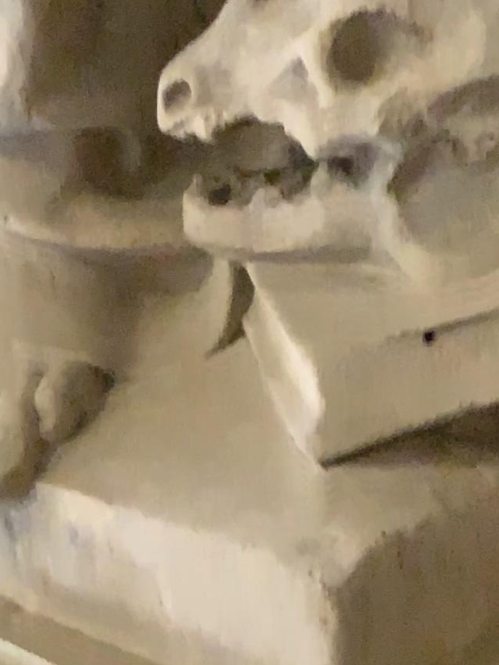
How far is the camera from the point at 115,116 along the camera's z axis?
123 cm

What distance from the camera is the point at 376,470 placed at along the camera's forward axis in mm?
975

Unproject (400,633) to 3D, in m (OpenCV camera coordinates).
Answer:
(0.11, 0.23, 0.94)

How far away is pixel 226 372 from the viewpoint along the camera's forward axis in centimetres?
116

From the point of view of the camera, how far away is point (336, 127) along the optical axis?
3.21 feet

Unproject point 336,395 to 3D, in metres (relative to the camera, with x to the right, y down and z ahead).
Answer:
(0.07, 0.05, 0.96)

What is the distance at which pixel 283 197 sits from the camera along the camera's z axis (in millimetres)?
1114

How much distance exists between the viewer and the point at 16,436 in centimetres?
114

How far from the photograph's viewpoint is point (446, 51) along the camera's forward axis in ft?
3.15

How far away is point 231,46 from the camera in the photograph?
1.07 meters

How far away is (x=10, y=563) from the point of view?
1200 mm
